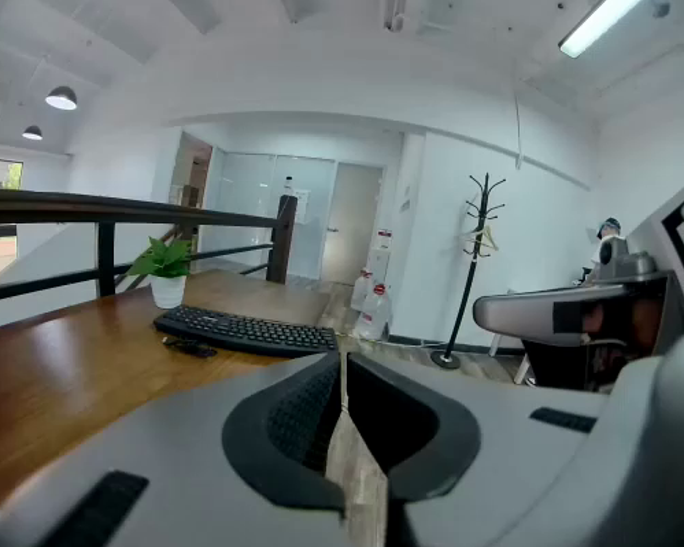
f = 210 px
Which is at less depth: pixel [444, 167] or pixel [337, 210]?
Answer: pixel [444, 167]
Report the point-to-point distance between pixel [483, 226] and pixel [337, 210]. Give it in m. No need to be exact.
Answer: 2.5 meters
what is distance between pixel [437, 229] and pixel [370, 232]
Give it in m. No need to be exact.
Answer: 1.9 meters
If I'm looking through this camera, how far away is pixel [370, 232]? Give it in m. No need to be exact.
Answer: 3.5 meters
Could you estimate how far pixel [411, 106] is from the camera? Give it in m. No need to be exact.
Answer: 1.5 meters
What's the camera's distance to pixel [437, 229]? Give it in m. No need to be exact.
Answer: 1.8 meters
